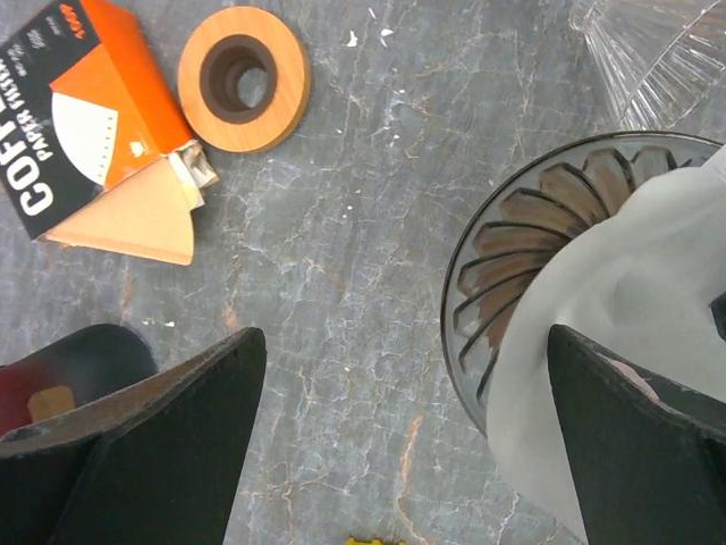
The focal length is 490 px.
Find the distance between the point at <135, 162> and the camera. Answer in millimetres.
355 millimetres
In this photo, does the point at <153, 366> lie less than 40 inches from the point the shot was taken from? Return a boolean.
true
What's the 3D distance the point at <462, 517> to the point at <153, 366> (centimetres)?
28.1 centimetres
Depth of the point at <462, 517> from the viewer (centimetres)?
36.1 centimetres
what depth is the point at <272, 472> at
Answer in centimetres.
40.8 centimetres
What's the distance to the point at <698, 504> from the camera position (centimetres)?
6.7 centimetres
